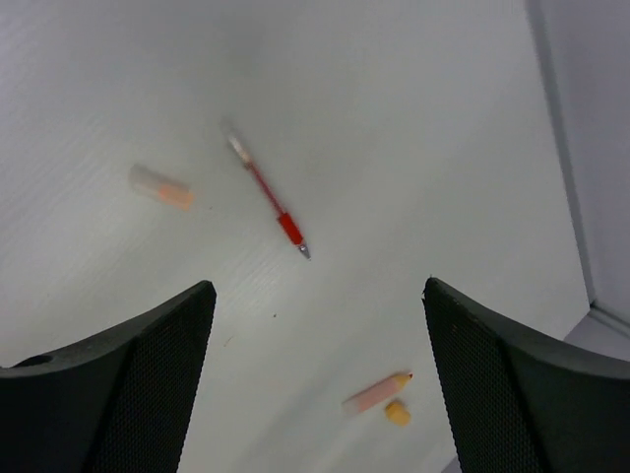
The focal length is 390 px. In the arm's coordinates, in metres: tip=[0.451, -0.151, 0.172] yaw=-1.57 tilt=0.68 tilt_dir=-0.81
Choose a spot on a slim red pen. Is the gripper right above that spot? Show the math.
Slim red pen: at (271, 197)
Spot straight below the gripper: (207, 185)
Error right in the picture ≈ 0.047 m
Error up in the picture ≈ -0.016 m
Picture right, in the arm's axes = (cos(yaw), sin(yaw)) = (cos(-1.57), sin(-1.57)) = (0.001, -1.000)
Picture up, in the arm's axes = (-sin(yaw), cos(yaw)) = (1.000, 0.001)
Move = error right · picture right + error up · picture up = 0.047 · (0.001, -1.000) + (-0.016) · (1.000, 0.001) = (-0.016, -0.047) m
New position = tip + move = (0.451, -0.151) + (-0.016, -0.047) = (0.435, -0.198) m
Length of the move = √((-0.016)² + (-0.047)²) = 0.050 m
Lined up (within 0.02 m)? 0.050 ≥ 0.02, so no
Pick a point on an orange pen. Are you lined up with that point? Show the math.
Orange pen: at (376, 393)
Spot straight below the gripper: (207, 185)
Error right in the picture ≈ 0.172 m
Error up in the picture ≈ -0.293 m
Picture right, in the arm's axes = (cos(yaw), sin(yaw)) = (cos(-1.57), sin(-1.57)) = (0.001, -1.000)
Picture up, in the arm's axes = (-sin(yaw), cos(yaw)) = (1.000, 0.001)
Move = error right · picture right + error up · picture up = 0.172 · (0.001, -1.000) + (-0.293) · (1.000, 0.001) = (-0.293, -0.172) m
New position = tip + move = (0.451, -0.151) + (-0.293, -0.172) = (0.158, -0.323) m
Length of the move = √((-0.293)² + (-0.172)²) = 0.340 m
Lined up (within 0.02 m)? 0.340 ≥ 0.02, so no
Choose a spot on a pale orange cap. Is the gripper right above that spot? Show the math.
Pale orange cap: at (162, 188)
Spot straight below the gripper: (207, 185)
Error right in the picture ≈ -0.029 m
Error up in the picture ≈ 0.002 m
Picture right, in the arm's axes = (cos(yaw), sin(yaw)) = (cos(-1.57), sin(-1.57)) = (0.001, -1.000)
Picture up, in the arm's axes = (-sin(yaw), cos(yaw)) = (1.000, 0.001)
Move = error right · picture right + error up · picture up = -0.029 · (0.001, -1.000) + 0.002 · (1.000, 0.001) = (0.002, 0.029) m
New position = tip + move = (0.451, -0.151) + (0.002, 0.029) = (0.453, -0.122) m
Length of the move = √(0.002² + 0.029²) = 0.029 m
Lined up (within 0.02 m)? 0.029 ≥ 0.02, so no
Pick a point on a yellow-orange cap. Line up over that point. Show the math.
Yellow-orange cap: at (396, 415)
Spot straight below the gripper: (207, 185)
Error right in the picture ≈ 0.206 m
Error up in the picture ≈ -0.347 m
Picture right, in the arm's axes = (cos(yaw), sin(yaw)) = (cos(-1.57), sin(-1.57)) = (0.001, -1.000)
Picture up, in the arm's axes = (-sin(yaw), cos(yaw)) = (1.000, 0.001)
Move = error right · picture right + error up · picture up = 0.206 · (0.001, -1.000) + (-0.347) · (1.000, 0.001) = (-0.347, -0.206) m
New position = tip + move = (0.451, -0.151) + (-0.347, -0.206) = (0.104, -0.357) m
Length of the move = √((-0.347)² + (-0.206)²) = 0.404 m
Lined up before the move (within 0.02 m)? 0.404 ≥ 0.02, so no
